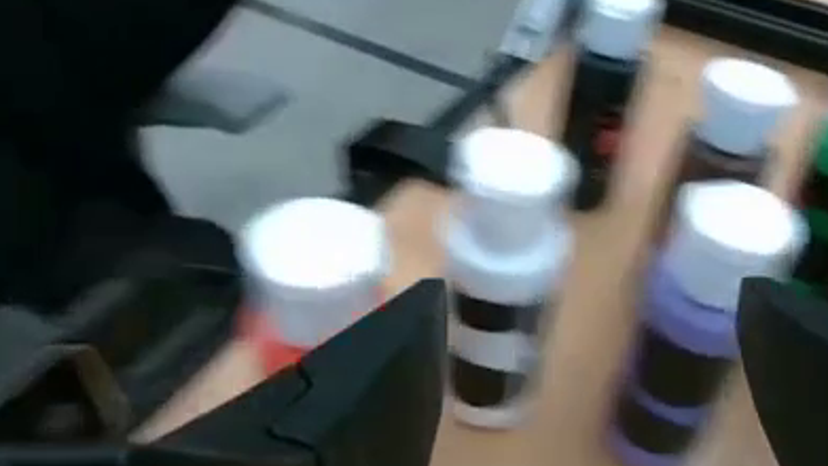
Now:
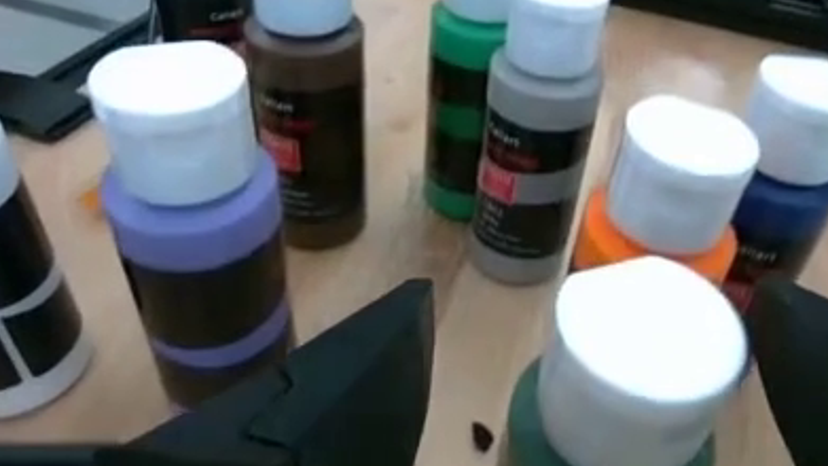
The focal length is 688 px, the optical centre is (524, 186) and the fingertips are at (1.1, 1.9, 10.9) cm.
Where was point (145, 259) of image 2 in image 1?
[680, 342]
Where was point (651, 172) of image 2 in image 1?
out of view
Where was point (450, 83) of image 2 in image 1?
[823, 193]
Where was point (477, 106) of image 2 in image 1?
out of view
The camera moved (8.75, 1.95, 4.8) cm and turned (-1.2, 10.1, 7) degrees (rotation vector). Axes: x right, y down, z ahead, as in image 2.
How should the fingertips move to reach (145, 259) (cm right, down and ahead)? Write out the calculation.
In image 1: (680, 342)
Lens distortion: small
With the camera's turn undone = (680, 342) rotated by (1.2, -10.1, -7) degrees = (572, 311)
Disparity in x = 572 - 145 = 427 px
Pixels from centre = 572 - 524 = 48 px
Depth = (focal length * move right - pixels from centre * move ahead) / disparity = (688 * 8.75 - 48 * 4.8) / 427 = (6020 - 230.4) / 427 = 5789.6 / 427 = 13.6 cm
Right of the camera = (x - centre x) * depth / focal length = (145 - 524) * 13.6 / 688 = -7.5 cm
Down from the camera = (y - centre y) * depth / focal length = (259 - 186) * 13.6 / 688 = 1.4 cm
From the fingertips = (right, down, depth) - fingertips = (-7.5, 1.4, 13.6) - (1.1, 1.9, 10.9) = (-8.6, -0.5, 2.7) cm
Would the fingertips close on that exact spot? no
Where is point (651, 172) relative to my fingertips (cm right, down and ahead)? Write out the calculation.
In image 1: out of view, so can't triangulate
Estimated depth ~ 12.8 cm
Right of the camera = (x - centre x) * depth / focal length = (651 - 524) * 12.8 / 688 = 2.4 cm
Down from the camera = (y - centre y) * depth / focal length = (172 - 186) * 12.8 / 688 = -0.3 cm
From the fingertips = (right, down, depth) - fingertips = (2.4, -0.3, 12.8) - (1.1, 1.9, 10.9) = (1.3, -2.2, 1.9) cm
Would the fingertips close on that exact spot? no
